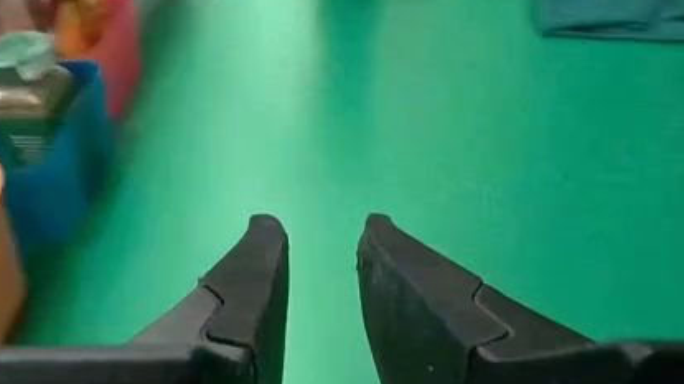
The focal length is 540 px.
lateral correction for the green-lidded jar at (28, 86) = left
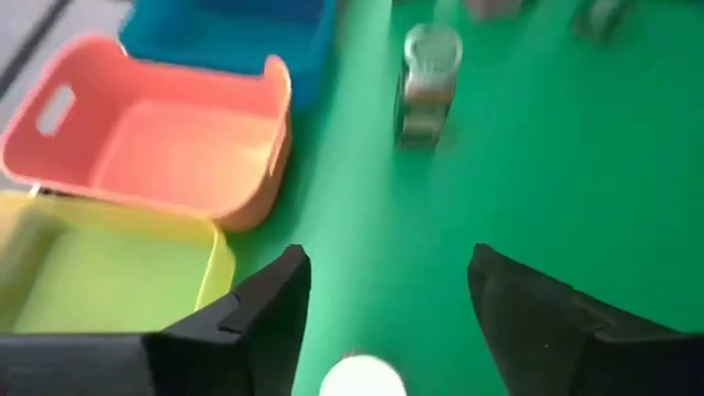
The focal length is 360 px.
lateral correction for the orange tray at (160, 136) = left
